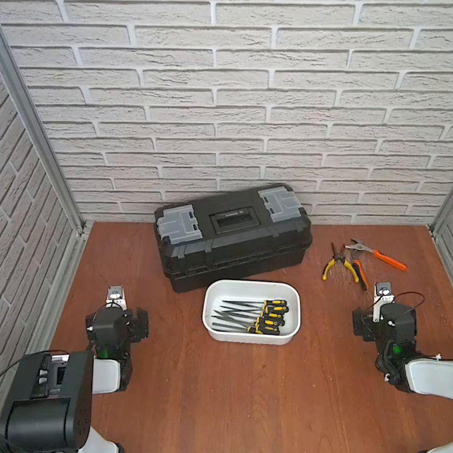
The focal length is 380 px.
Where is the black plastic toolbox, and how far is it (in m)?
(261, 230), 0.980 m
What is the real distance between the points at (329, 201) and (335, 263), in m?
0.211
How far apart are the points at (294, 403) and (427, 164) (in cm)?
77.7
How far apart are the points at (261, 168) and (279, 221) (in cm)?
21.0
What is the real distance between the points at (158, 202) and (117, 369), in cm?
64.6
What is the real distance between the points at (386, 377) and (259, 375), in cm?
31.3
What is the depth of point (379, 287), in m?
0.833
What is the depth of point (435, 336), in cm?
98.5
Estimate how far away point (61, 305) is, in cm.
105.3
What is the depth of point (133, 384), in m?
0.897
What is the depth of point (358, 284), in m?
1.082
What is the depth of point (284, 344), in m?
0.961
